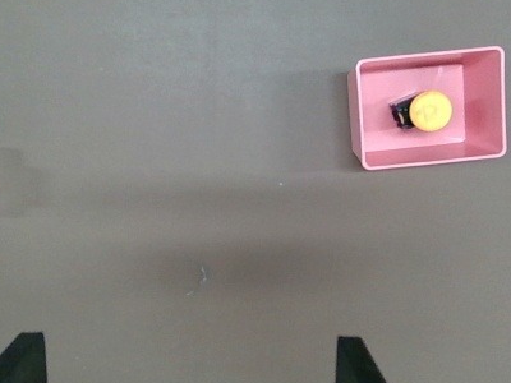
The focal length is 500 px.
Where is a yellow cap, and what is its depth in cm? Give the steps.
Pixel: (431, 109)
Endpoints: (409, 111), (451, 111)
Size in pixels = 451 − 409 = 42 px
Actual size ≈ 4.1 cm
Distance from the camera = focal length × actual size / size in pixels = 500 × 4.1 / 42 = 48.8 cm
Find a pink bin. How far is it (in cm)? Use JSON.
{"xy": [468, 77], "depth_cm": 53.5}
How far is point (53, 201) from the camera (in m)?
0.56
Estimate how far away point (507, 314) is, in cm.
58.4
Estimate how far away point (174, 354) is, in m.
0.59
